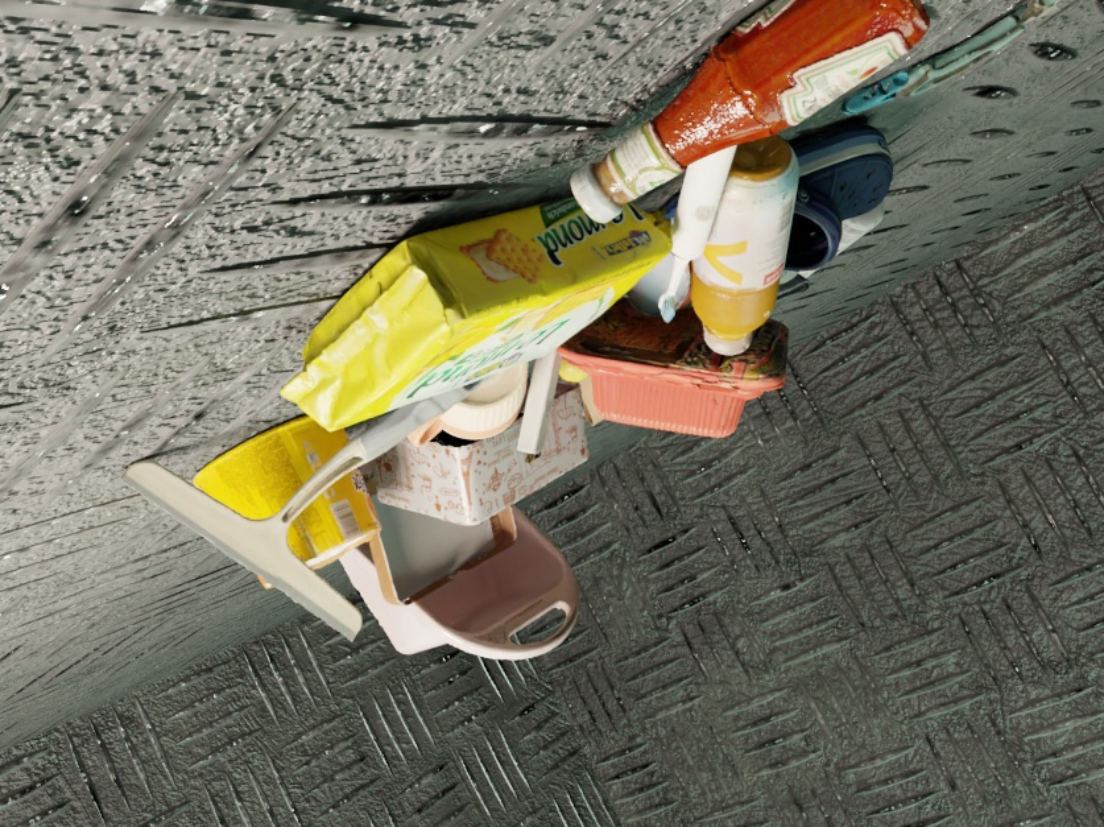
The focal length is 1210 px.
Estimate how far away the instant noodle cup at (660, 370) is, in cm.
101.7
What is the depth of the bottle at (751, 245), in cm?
87.3
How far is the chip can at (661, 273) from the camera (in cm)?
106.8
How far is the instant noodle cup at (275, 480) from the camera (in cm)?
102.3
